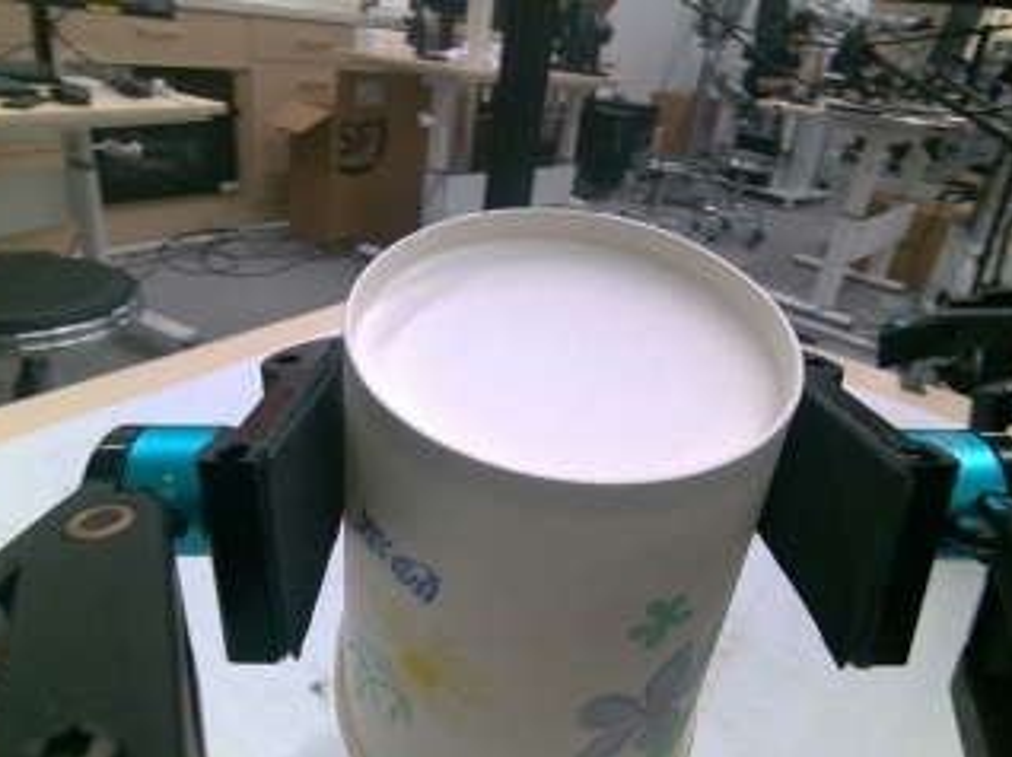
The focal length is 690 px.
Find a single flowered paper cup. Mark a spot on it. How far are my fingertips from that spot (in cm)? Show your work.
Where the fingertips would meet: at (539, 426), depth ≈ 11.4 cm
Single flowered paper cup: at (555, 478), depth ≈ 7.2 cm
Forward = object depth − fingertip depth = 7.2 − 11.4 = -4.2 cm
Right of the fingertips ≈ -0.2 cm
Down from the fingertips ≈ 0.3 cm
Straight-line distance = √(forward² + right² + down²) = √((-4.2)² + (-0.2)² + 0.3²) = 4.2 cm
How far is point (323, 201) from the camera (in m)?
2.65
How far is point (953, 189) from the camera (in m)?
3.47
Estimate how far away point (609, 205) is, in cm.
393.2
